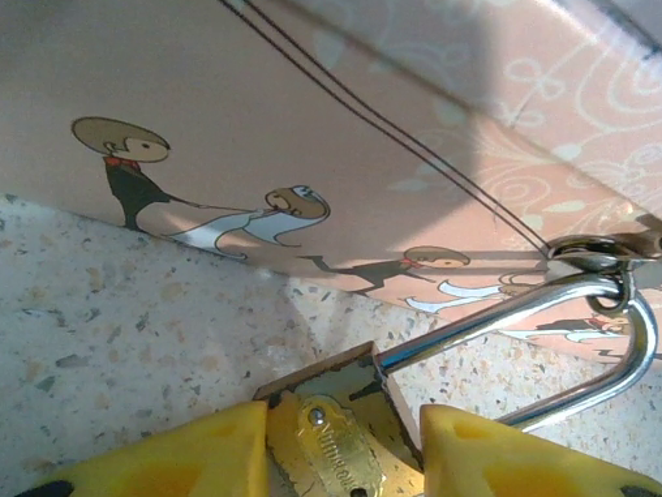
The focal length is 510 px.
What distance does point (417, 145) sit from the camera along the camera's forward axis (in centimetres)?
6.4

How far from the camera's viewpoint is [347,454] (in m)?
0.095

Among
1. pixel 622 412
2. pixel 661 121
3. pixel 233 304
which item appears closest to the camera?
pixel 661 121

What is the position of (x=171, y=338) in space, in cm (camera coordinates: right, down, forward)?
(-3.1, 1.8, 9.9)

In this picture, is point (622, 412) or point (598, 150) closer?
point (598, 150)

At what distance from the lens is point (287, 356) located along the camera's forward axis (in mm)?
111

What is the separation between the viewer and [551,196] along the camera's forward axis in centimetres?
7.2

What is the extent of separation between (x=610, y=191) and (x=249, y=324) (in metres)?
0.073

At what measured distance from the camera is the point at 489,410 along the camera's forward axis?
140mm

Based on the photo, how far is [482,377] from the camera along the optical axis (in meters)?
0.143

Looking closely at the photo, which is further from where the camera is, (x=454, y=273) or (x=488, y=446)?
(x=454, y=273)

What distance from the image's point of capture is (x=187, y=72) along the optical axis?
0.056m

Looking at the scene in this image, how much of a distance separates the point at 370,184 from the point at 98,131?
0.038 metres

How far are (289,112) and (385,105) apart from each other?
0.011m

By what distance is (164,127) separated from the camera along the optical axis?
6.6 cm

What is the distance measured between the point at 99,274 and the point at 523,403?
12.0cm

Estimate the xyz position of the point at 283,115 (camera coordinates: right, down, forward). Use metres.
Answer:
(-0.006, -0.016, 0.061)

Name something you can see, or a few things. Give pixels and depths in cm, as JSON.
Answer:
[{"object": "small brass padlock", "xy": [334, 453], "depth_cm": 9.5}, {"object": "pink box", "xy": [310, 90], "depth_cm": 5.6}]
